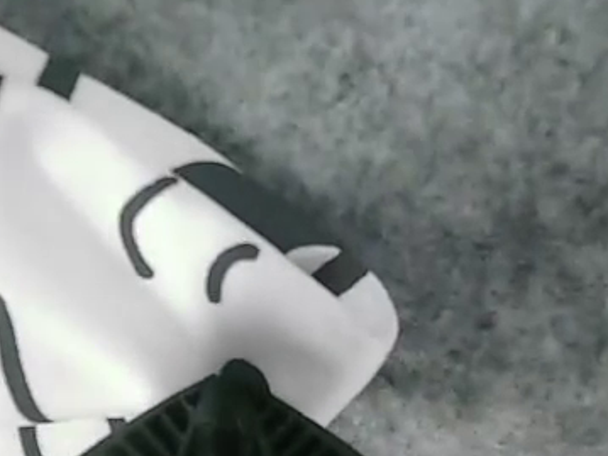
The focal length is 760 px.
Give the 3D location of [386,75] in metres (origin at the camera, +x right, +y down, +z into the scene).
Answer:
(0.011, -0.021, 0.107)

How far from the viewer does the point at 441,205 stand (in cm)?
11.5

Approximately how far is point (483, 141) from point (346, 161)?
0.065 feet

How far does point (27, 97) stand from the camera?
0.104m

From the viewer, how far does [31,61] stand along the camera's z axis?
0.345 ft

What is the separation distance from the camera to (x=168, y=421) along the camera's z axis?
0.365 feet

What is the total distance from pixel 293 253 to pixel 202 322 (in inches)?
0.71

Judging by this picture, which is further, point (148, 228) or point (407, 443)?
point (407, 443)

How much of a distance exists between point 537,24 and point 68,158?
2.58 inches

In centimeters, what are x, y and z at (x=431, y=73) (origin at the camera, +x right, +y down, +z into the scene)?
(1.7, -2.1, 10.7)

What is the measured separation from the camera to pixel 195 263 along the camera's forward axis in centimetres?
10.9

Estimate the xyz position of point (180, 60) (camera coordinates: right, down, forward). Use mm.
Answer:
(-17, -23, 106)

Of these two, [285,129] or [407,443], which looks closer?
[285,129]

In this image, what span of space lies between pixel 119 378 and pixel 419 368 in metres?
0.049

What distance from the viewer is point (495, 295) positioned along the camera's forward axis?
0.395 feet

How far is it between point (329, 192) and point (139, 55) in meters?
0.033

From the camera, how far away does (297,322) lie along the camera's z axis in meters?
0.113

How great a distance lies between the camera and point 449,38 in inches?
4.14

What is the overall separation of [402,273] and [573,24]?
0.138ft

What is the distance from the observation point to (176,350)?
0.387ft
